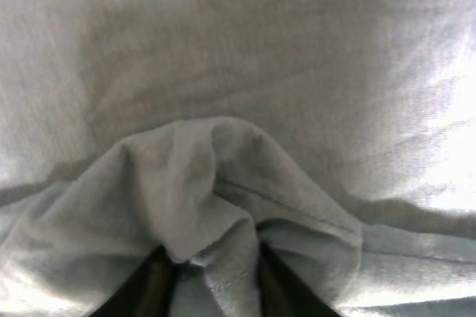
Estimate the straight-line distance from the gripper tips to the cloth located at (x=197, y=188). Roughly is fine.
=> 1in.
